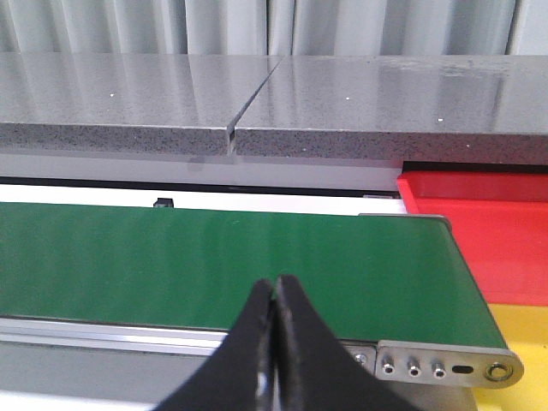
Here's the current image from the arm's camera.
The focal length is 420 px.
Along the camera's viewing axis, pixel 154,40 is 120 cm out.
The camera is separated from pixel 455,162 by 52 cm.
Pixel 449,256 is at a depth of 32 cm.
